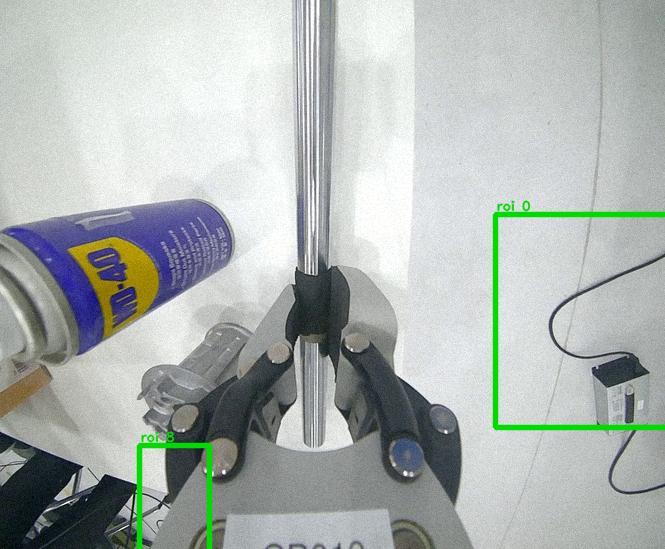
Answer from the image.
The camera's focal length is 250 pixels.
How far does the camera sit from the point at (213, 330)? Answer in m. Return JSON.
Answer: {"answer_m": 0.172}
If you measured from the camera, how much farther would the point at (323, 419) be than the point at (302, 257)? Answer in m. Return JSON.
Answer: {"answer_m": 0.034}
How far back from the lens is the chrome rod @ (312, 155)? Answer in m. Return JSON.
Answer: {"answer_m": 0.091}
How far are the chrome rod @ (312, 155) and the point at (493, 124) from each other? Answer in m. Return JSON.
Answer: {"answer_m": 0.696}
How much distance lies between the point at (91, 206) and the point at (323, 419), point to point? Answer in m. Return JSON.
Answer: {"answer_m": 0.200}
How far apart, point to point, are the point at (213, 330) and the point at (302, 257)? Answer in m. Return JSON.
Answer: {"answer_m": 0.102}
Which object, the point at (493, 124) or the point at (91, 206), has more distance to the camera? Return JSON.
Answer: {"answer": "point at (493, 124)"}
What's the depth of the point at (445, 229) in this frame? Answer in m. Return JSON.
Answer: {"answer_m": 0.662}
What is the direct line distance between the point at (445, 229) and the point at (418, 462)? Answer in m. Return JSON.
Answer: {"answer_m": 0.698}
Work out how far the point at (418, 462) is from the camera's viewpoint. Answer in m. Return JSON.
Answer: {"answer_m": 0.055}
